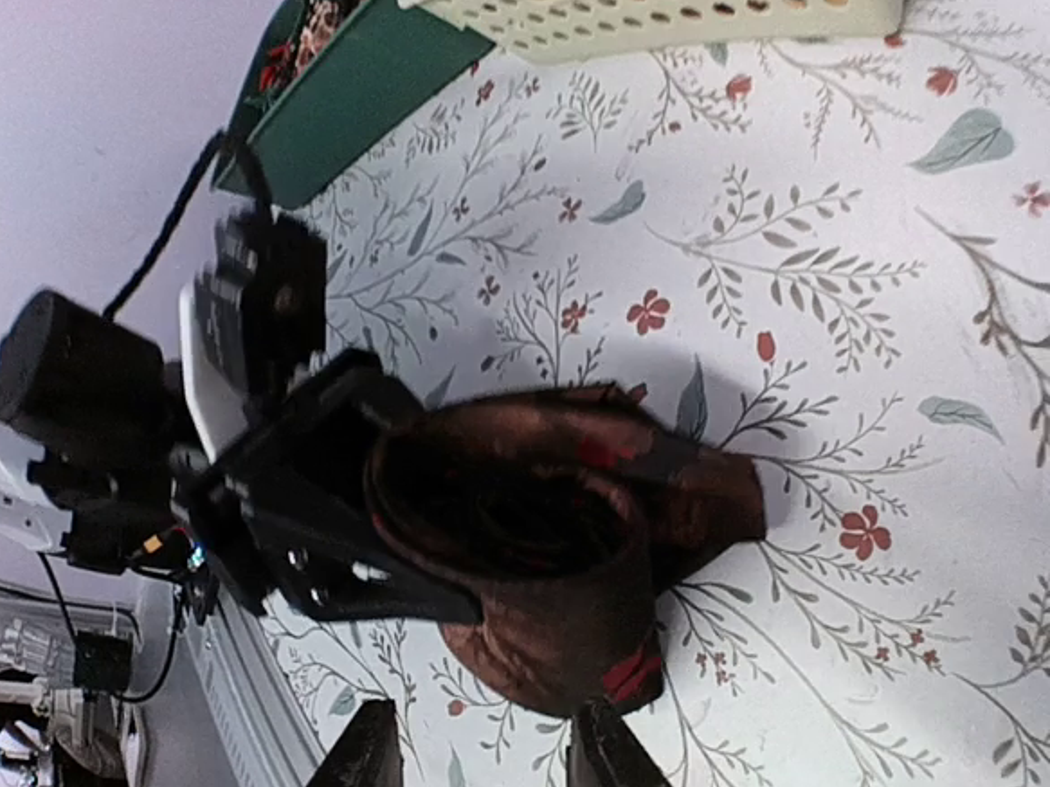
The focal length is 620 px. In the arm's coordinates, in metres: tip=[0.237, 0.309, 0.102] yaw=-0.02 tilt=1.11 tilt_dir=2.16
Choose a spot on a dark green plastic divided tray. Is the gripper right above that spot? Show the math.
Dark green plastic divided tray: pixel (391, 56)
Where the gripper would land: (743, 671)
Gap right in the image ≈ -0.120 m
Gap up in the image ≈ 0.335 m
Image right, in the arm's axes = (cos(yaw), sin(yaw)) = (cos(-0.02), sin(-0.02)) = (1.000, -0.020)
Image up, in the arm's axes = (-sin(yaw), cos(yaw)) = (0.020, 1.000)
Move = gap right × image right + gap up × image up = -0.120 × (1.000, -0.020) + 0.335 × (0.020, 1.000) = (-0.113, 0.337) m
Goal = tip + move = (0.237, 0.309) + (-0.113, 0.337) = (0.124, 0.646) m
Length of the move = √((-0.113)² + 0.337²) = 0.355 m
Lined up (within 0.02 m)? 0.355 ≥ 0.02, so no
